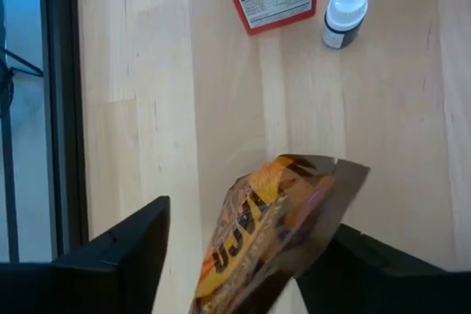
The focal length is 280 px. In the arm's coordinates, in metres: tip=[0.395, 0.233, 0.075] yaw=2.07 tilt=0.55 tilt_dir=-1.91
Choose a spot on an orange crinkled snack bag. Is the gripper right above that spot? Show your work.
Orange crinkled snack bag: at (278, 231)
Spot straight below the gripper: (228, 207)
Gap right in the image ≈ 0.023 m
Gap up in the image ≈ -0.002 m
Image right, in the arm's axes = (cos(yaw), sin(yaw)) = (cos(2.07), sin(2.07)) = (-0.479, 0.878)
Image up, in the arm's axes = (-sin(yaw), cos(yaw)) = (-0.878, -0.479)
Move = gap right × image right + gap up × image up = 0.023 × (-0.479, 0.878) + (-0.002) × (-0.878, -0.479) = (-0.009, 0.021) m
Target = tip + move = (0.395, 0.233) + (-0.009, 0.021) = (0.386, 0.254) m
Length of the move = √((-0.009)² + 0.021²) = 0.023 m
Lined up (within 0.02 m)? 0.023 ≥ 0.02, so no
